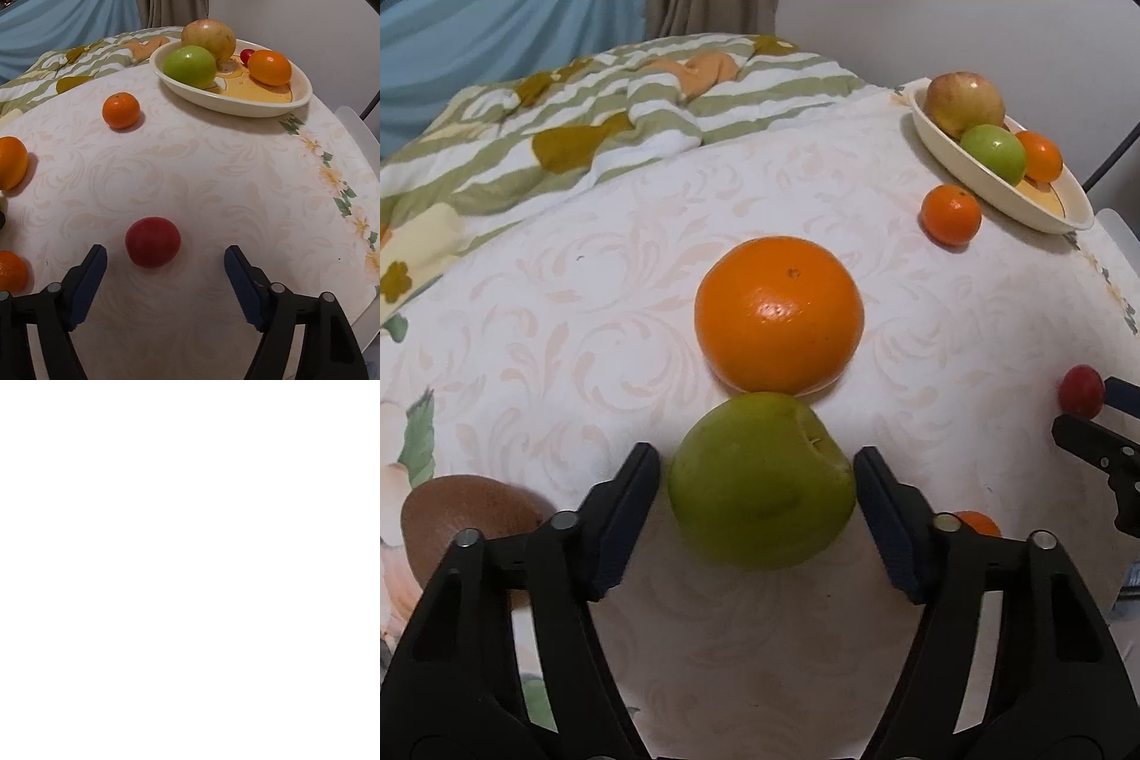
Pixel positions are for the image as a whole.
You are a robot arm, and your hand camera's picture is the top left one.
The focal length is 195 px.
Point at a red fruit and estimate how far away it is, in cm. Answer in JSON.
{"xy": [153, 242], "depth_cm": 10.6}
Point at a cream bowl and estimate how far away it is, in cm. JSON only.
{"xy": [246, 105], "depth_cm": 13.7}
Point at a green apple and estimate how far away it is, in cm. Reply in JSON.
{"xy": [190, 66], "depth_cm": 15.4}
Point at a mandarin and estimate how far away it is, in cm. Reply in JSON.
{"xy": [121, 110], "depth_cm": 15.9}
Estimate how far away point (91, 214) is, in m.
0.14
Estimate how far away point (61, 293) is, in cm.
6.6
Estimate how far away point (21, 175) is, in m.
0.16
